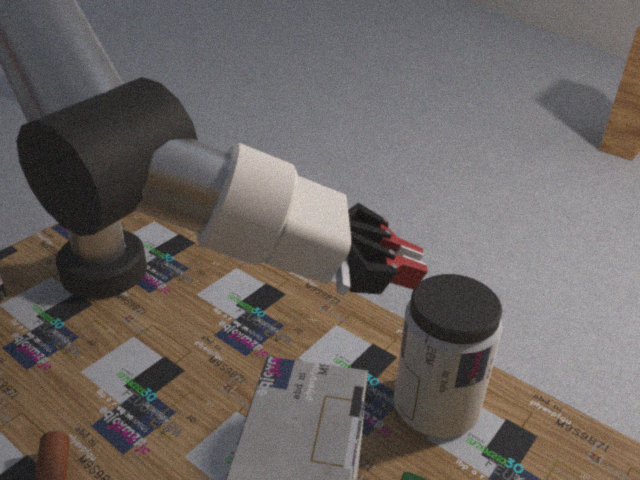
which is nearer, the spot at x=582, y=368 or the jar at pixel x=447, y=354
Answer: jar at pixel x=447, y=354
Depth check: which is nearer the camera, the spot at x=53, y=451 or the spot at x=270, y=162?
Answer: spot at x=270, y=162
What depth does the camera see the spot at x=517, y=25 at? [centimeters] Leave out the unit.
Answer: 380.6
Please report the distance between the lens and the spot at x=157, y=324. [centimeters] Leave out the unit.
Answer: 70.4
